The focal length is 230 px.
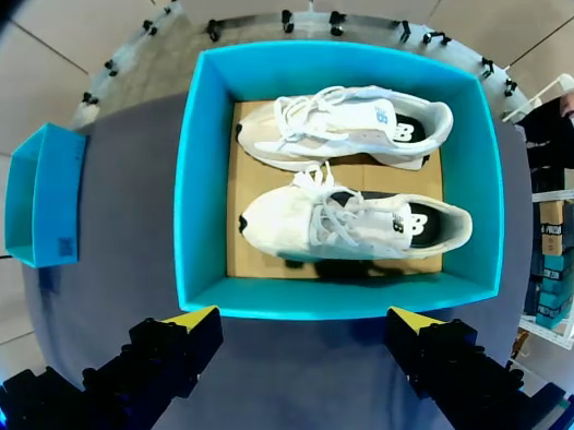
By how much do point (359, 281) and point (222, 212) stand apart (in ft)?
0.72

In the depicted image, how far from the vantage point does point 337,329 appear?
32.9 cm

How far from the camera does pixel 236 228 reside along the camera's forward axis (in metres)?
0.34

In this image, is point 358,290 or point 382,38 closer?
point 358,290

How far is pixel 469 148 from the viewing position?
24.2cm

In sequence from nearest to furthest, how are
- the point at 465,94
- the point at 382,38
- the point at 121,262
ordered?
the point at 465,94, the point at 121,262, the point at 382,38

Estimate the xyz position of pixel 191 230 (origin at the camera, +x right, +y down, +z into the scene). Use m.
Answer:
(-0.102, 0.016, 0.230)

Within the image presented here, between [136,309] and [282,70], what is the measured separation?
18.94 inches

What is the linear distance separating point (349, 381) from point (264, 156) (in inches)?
15.81

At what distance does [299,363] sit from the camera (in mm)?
330

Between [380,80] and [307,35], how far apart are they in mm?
1227

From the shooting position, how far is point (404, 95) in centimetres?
24.4

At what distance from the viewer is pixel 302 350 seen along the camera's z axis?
33.1 centimetres

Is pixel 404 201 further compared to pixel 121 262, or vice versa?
pixel 121 262

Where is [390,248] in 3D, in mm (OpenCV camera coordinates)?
(110, 35, 227)

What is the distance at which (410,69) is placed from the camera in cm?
22.4

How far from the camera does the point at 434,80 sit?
231 mm

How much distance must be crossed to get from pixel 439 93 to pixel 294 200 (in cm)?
27.9

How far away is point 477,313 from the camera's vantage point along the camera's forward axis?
309 mm

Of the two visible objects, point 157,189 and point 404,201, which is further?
point 157,189

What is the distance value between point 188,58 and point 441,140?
4.671 feet

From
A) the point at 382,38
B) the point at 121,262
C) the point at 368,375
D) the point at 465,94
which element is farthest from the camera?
the point at 382,38

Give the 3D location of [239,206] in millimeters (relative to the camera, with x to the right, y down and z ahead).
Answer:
(-72, -13, 343)
